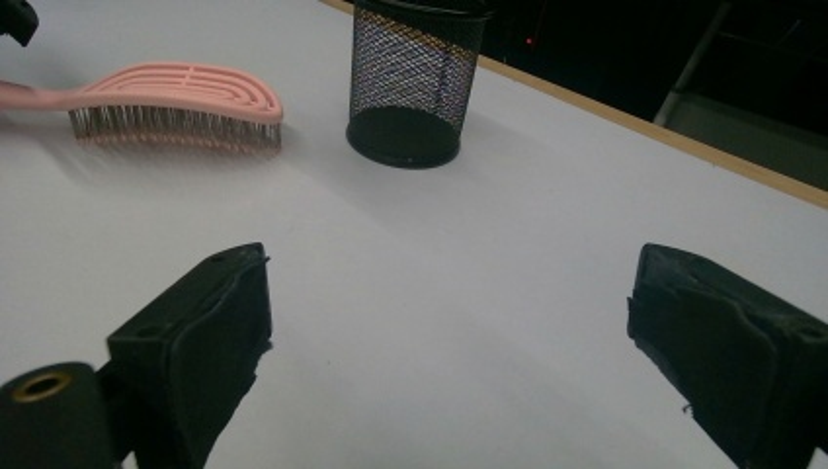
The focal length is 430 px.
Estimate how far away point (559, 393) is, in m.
0.173
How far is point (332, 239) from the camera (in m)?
0.223
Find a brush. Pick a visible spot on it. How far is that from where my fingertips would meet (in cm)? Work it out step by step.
Where the fingertips would meet: at (446, 259), depth ~ 11.2 cm
Brush: at (176, 106), depth ~ 24.5 cm
Forward = object depth - fingertip depth = 24.5 - 11.2 = 13.3 cm
Right of the fingertips ~ -14.6 cm
Down from the fingertips ~ -8.1 cm
Distance = sqrt(forward**2 + right**2 + down**2) = sqrt(13.3**2 + (-14.6)**2 + (-8.1)**2) = 21.3 cm
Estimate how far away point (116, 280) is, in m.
0.183
